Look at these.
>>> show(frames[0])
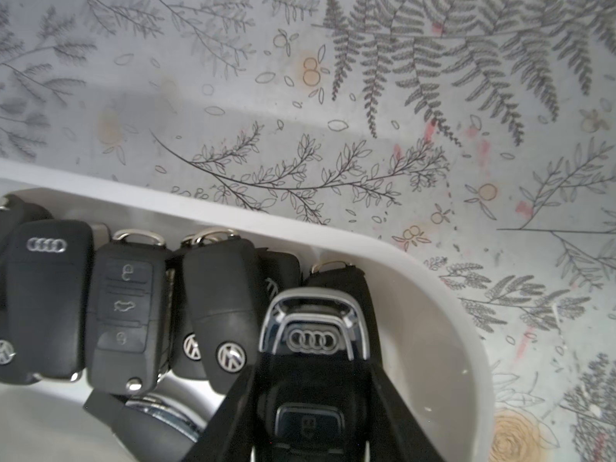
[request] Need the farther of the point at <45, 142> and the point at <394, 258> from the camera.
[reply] The point at <45, 142>.
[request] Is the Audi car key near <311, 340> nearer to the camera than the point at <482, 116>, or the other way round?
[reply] The Audi car key near <311, 340>.
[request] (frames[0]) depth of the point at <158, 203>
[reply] 7.7 cm.
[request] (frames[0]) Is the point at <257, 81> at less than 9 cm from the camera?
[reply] No.
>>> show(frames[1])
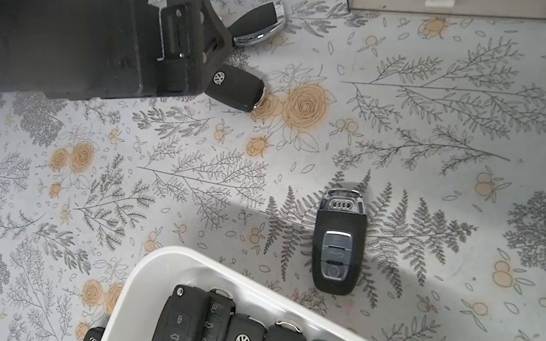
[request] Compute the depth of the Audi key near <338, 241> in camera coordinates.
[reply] 25.3 cm.
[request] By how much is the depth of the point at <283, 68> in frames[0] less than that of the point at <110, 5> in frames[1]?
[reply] 4.2 cm.
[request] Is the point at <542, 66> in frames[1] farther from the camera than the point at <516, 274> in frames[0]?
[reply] Yes.
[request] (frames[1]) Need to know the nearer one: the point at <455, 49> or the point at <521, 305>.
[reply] The point at <521, 305>.
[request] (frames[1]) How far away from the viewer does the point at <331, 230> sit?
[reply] 25.7 cm.
